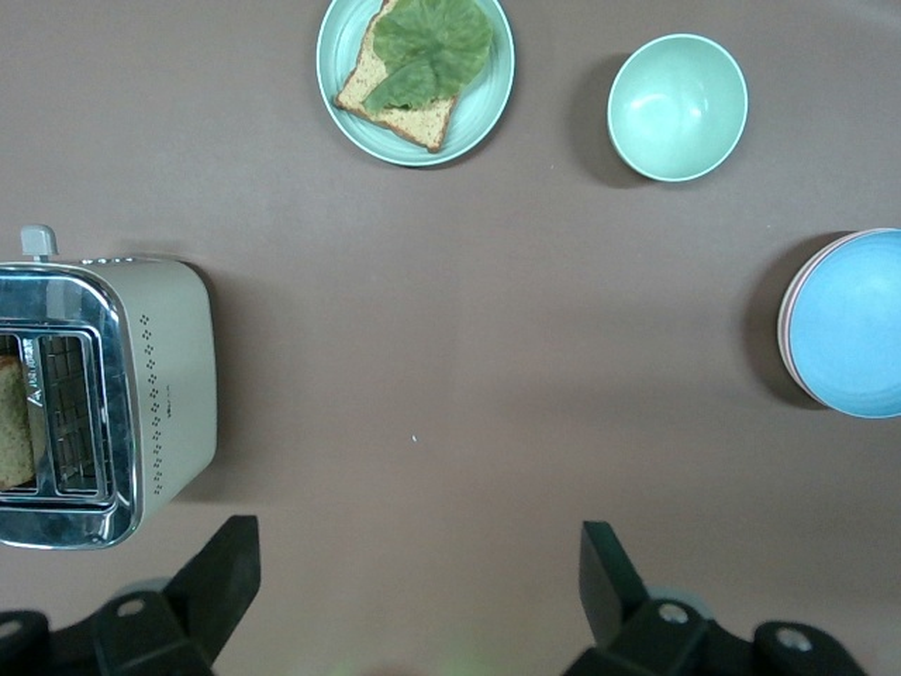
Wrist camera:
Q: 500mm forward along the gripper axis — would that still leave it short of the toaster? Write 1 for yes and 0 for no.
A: 0
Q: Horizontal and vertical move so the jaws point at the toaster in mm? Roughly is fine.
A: left 274 / up 25
